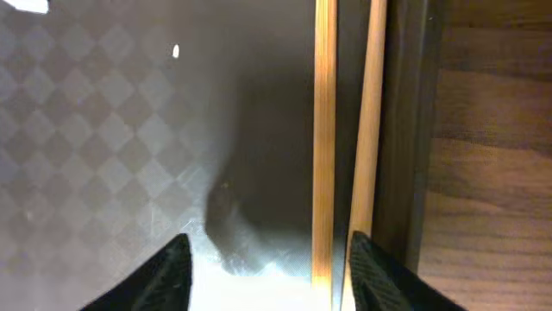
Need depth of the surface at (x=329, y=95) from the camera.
9.7 centimetres
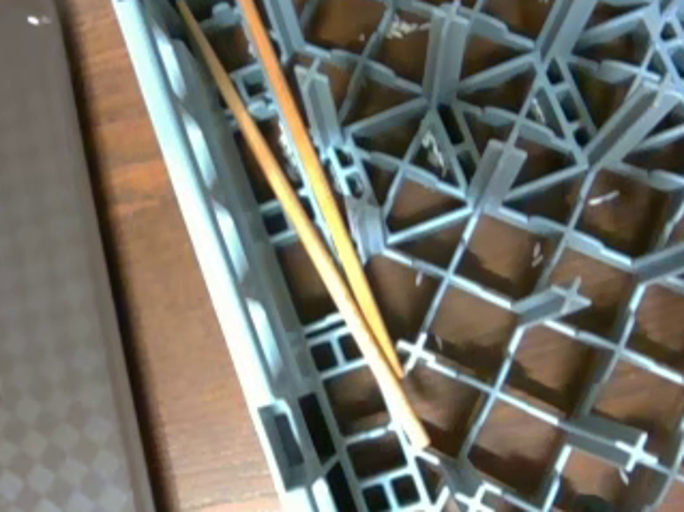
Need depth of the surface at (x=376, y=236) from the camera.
31.4 centimetres
